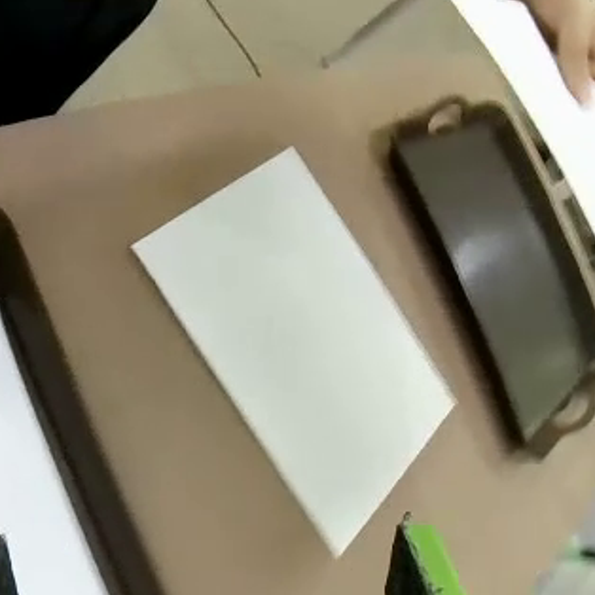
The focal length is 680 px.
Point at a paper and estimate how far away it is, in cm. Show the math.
Pixel: (275, 294)
Opposite edges: (212, 196), (397, 480)
Span in pixels = sqrt((397 - 212)^2 + (480 - 196)^2) = 339 px
True span ≈ 29.9 cm
Depth = focal length * true span / span in pixels = 680 * 29.9 / 339 = 60.0 cm
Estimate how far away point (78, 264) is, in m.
0.475
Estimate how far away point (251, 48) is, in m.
1.998
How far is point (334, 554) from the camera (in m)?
0.537
